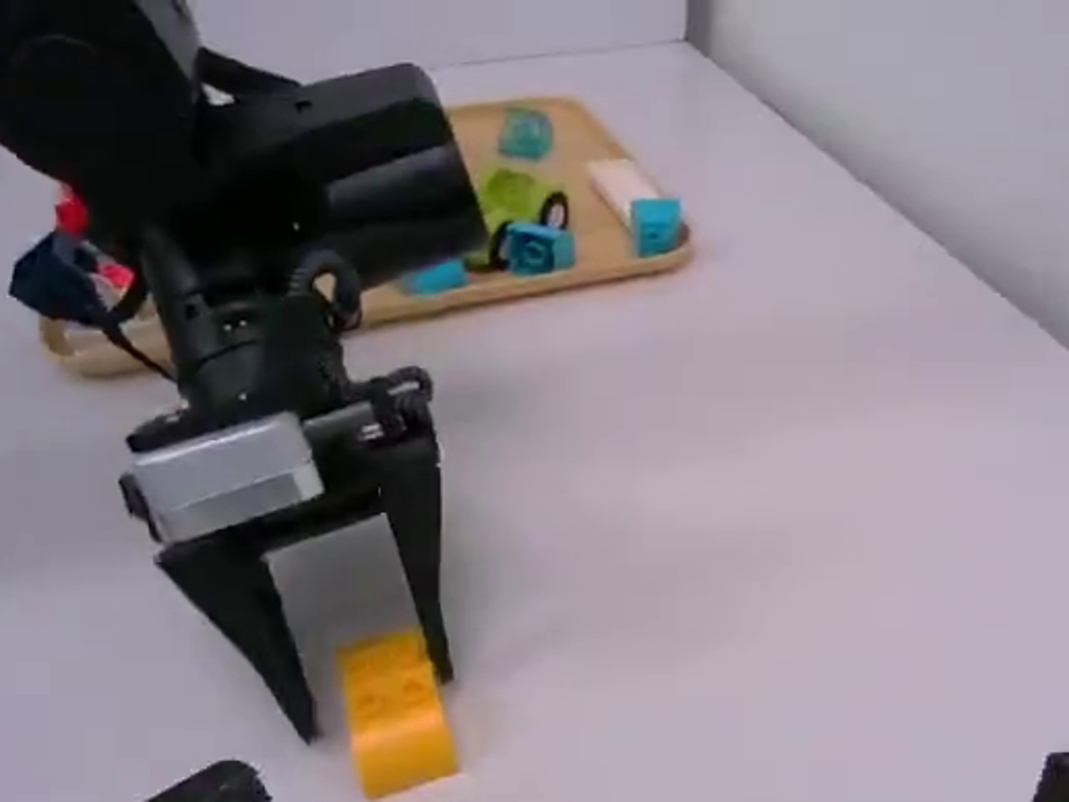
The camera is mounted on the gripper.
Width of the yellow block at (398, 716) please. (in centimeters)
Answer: about 3.1 cm
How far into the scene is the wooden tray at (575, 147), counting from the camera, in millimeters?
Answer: about 628 mm
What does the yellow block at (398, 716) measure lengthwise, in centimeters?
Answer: about 5.4 cm
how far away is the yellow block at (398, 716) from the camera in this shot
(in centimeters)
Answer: about 27.4 cm
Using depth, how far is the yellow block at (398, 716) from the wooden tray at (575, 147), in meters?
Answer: about 0.499 m
